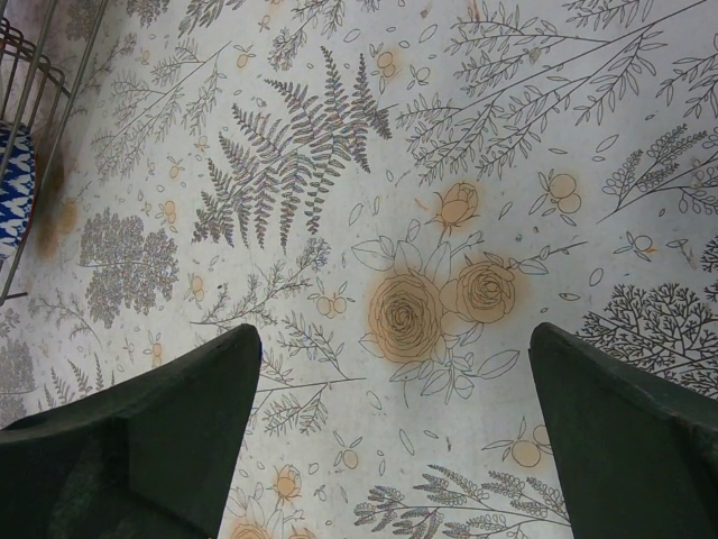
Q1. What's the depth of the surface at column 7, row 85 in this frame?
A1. Looks like 19.7 inches.

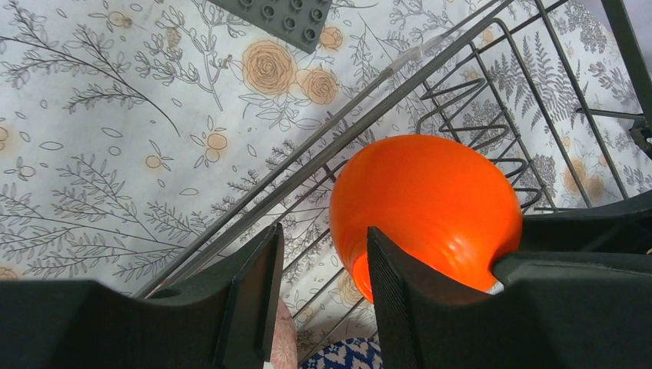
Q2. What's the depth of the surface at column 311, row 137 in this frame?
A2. Looks like 10.0 inches.

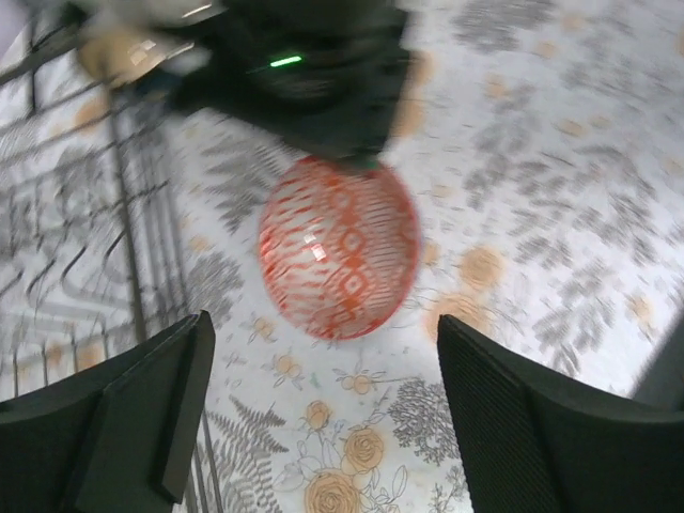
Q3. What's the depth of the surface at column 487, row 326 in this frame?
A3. Looks like 12.2 inches.

